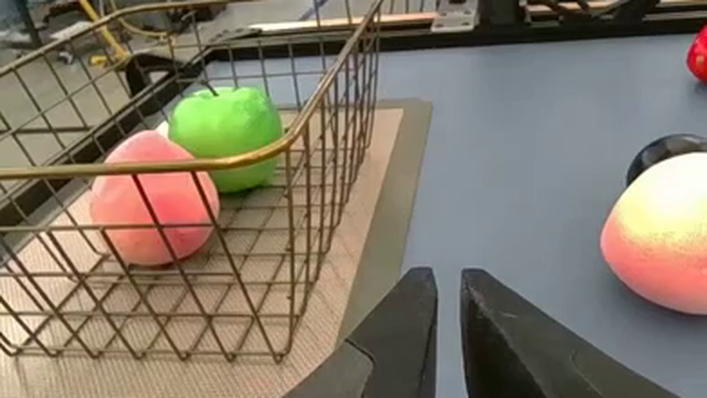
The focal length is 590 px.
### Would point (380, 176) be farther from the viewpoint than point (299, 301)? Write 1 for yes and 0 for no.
1

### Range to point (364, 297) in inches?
~13.2 inches.

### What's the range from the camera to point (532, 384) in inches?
~2.5 inches.

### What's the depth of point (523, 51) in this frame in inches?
~26.1 inches.

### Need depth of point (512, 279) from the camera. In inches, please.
~13.0 inches.

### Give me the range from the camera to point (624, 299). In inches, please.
~11.9 inches.

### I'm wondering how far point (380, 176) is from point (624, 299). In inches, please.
~8.2 inches.

